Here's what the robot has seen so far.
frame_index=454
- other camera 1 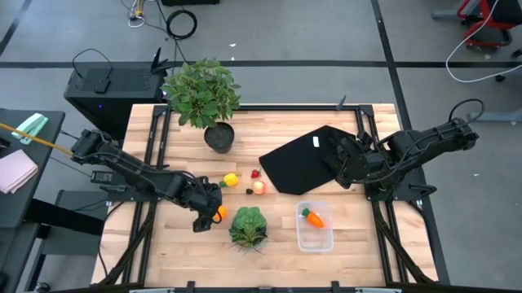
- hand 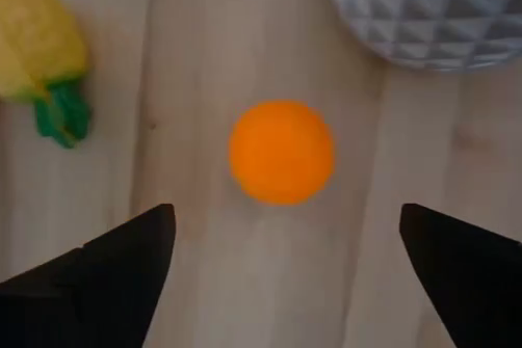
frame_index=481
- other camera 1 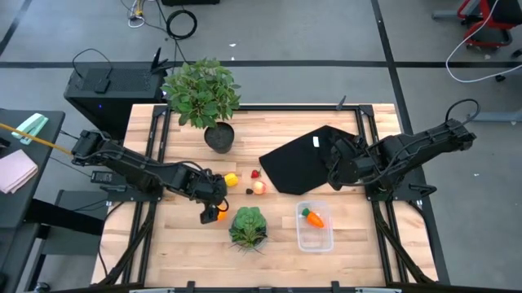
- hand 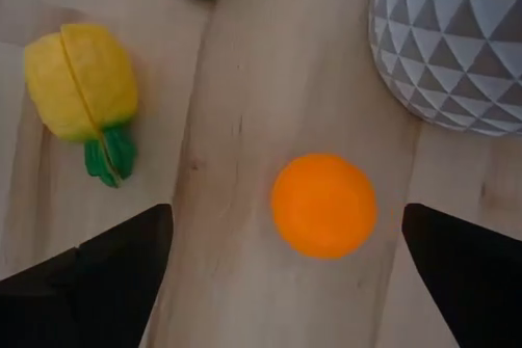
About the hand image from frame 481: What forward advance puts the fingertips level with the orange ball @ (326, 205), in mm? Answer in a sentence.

The gripper's remaining advance to be level with the orange ball @ (326, 205) is 47 mm.

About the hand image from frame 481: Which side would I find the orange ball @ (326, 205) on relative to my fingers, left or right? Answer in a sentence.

Horizontally, the orange ball @ (326, 205) is offset from the gripper to the right.

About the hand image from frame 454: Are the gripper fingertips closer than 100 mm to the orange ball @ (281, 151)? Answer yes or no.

Yes.

